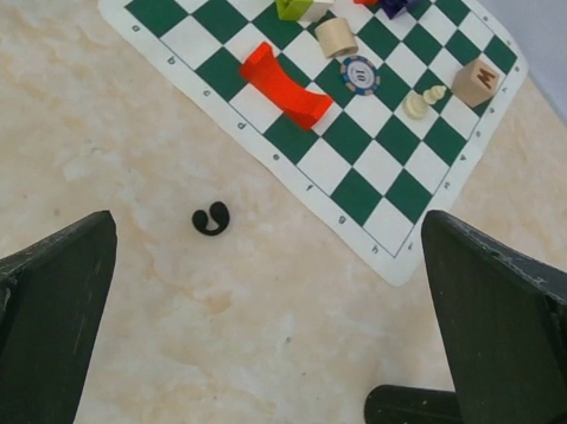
Which way is the black earbud from the fingertips, left or right, and how far? (in cm) Answer in JSON. Count right as positive. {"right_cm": -4.3}
If I'm looking through this camera, how far away is the black earbud? (in cm) Answer in JSON. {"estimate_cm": 37.0}
